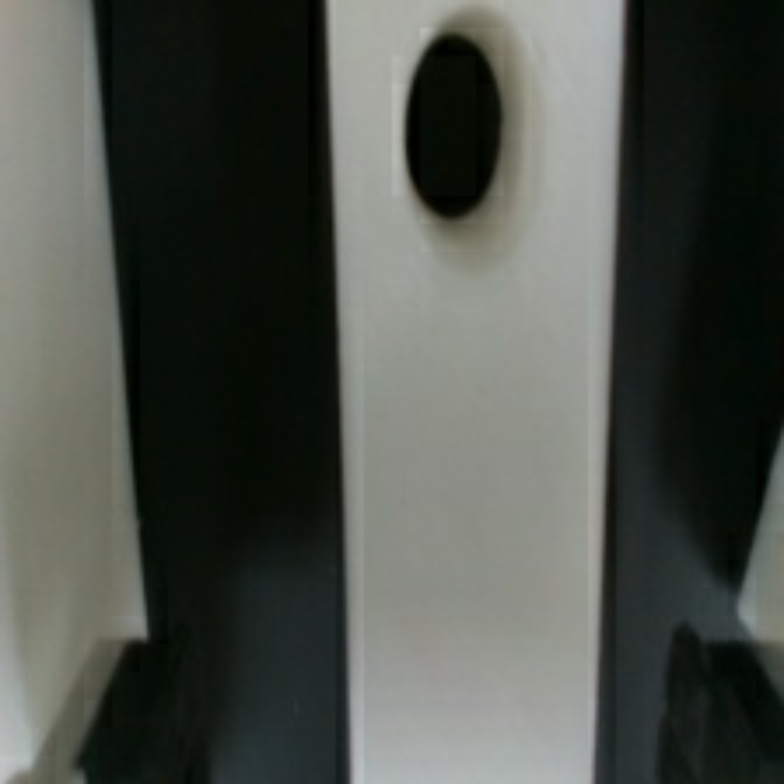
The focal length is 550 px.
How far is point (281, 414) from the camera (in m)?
0.094
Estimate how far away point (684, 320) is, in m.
0.091
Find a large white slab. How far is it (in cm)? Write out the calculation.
Position in the image: (474, 355)
Opposite edges: (344, 392), (607, 392)
Span in pixels = 607 − 344 = 263 px
Real span ≈ 3.1 cm
Distance = focal length × real span / span in pixels = 550 × 3.1 / 263 = 6.5 cm
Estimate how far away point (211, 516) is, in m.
0.097
